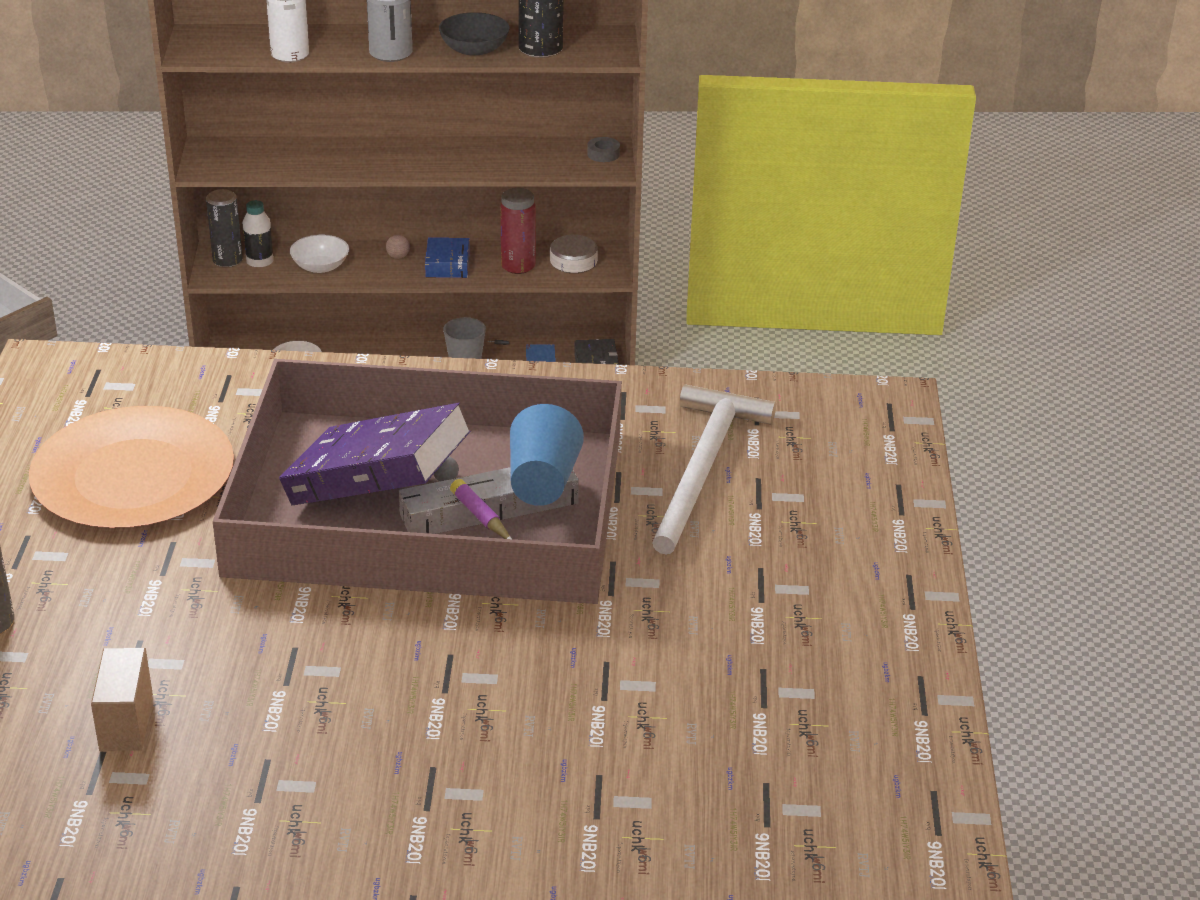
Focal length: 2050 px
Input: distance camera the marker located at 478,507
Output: approximately 2.18 m
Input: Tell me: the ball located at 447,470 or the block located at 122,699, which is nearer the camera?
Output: the block
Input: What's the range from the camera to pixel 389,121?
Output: approximately 3.61 m
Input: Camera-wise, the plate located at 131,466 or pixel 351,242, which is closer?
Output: the plate located at 131,466
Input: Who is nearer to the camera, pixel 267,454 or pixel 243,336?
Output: pixel 267,454
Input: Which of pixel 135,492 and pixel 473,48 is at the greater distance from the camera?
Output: pixel 473,48
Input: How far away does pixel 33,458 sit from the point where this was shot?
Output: approximately 2.29 m
